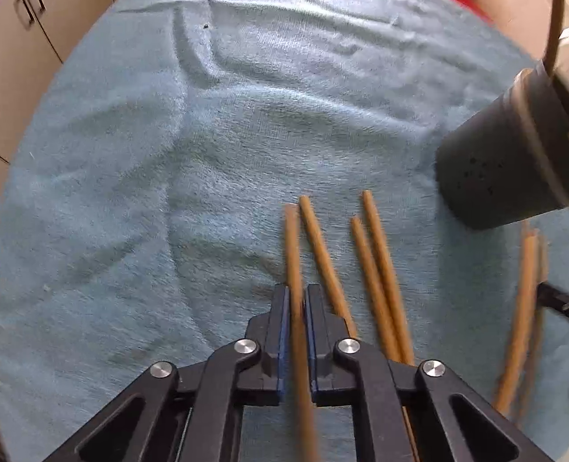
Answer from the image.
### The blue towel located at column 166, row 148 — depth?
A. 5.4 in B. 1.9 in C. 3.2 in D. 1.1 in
A.

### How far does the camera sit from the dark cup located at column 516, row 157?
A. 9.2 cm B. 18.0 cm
A.

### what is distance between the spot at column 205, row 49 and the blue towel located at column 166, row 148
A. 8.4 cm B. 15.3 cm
A.

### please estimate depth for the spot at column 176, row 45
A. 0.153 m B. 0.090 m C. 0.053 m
A.

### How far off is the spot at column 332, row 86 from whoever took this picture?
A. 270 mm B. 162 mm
B.

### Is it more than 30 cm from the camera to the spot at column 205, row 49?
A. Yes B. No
B.

